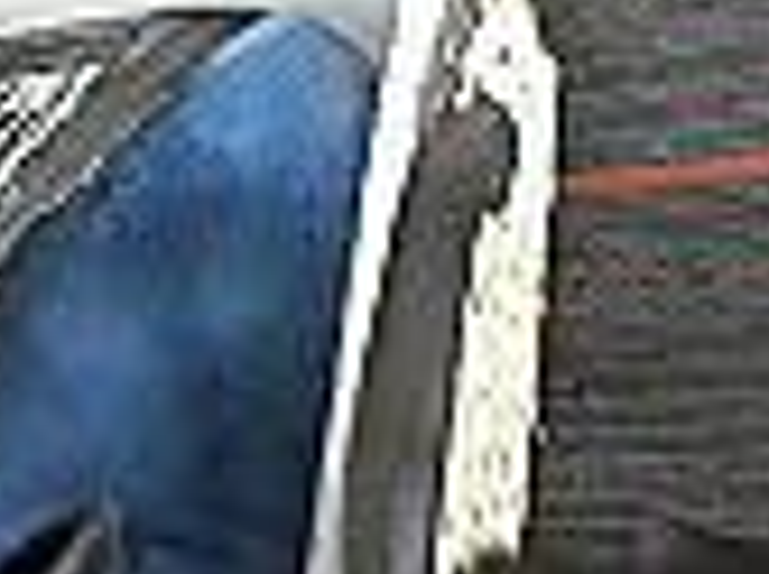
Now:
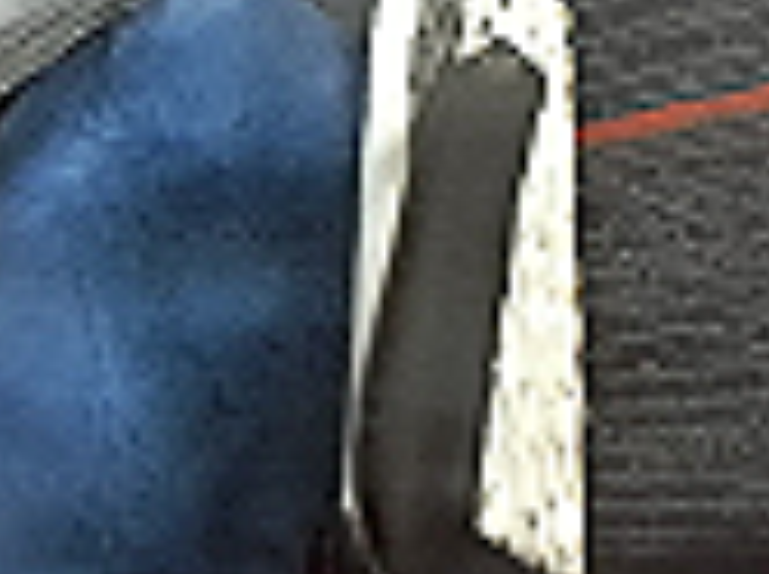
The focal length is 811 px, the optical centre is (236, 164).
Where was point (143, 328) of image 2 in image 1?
[161, 309]
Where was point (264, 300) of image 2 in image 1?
[266, 297]
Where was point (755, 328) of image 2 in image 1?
[691, 373]
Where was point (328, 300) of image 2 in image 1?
[321, 304]
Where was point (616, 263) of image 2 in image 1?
[578, 301]
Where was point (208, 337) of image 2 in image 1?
[215, 323]
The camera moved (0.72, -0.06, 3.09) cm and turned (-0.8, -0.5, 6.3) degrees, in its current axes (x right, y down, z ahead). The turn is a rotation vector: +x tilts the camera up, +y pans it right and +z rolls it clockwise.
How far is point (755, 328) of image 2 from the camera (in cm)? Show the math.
Match in image 1: (691, 373)
Lens distortion: small
With the camera's turn undone = (691, 373) rotated by (0.8, 0.5, -6.3) degrees = (719, 310)
Shift in x = 719 − 755 = -36 px
Pixels from centre = 719 − 236 = 483 px
Depth = (focal length × move right − pixels from centre × move ahead) ÷ shift = (811 × 0.72 − 483 × 3.09) ÷ (-36) = (583.92 − 1492.47) ÷ (-36) = -908.55 ÷ (-36) = 25.2 cm
